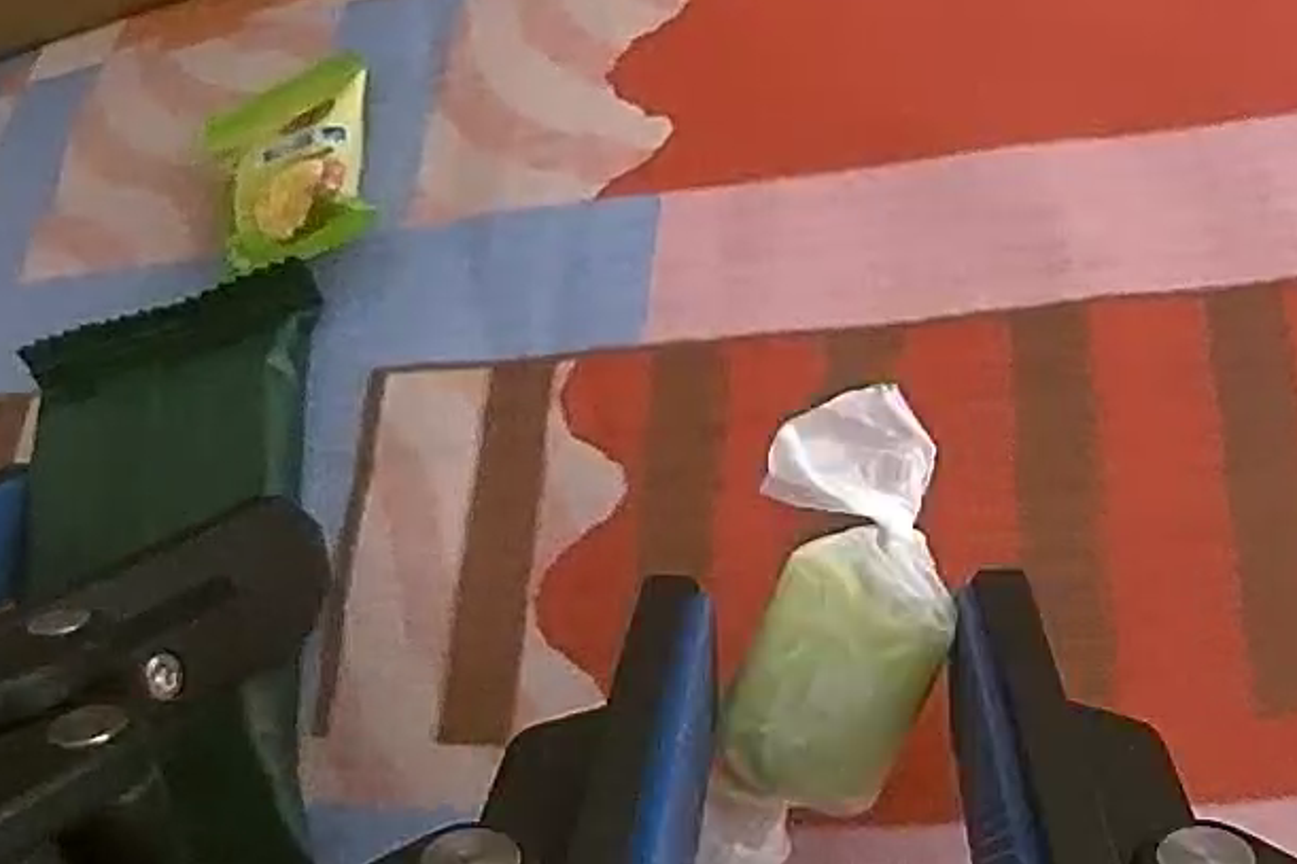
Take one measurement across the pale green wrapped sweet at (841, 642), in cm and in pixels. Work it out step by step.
Actual span ≈ 4.2 cm
Opposite edges: (812, 816), (886, 387)
Span in pixels = √((886 - 812)² + (816 - 387)²) = 435 px
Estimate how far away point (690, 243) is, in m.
0.175
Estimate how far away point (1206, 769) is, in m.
0.123
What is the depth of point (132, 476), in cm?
16.0
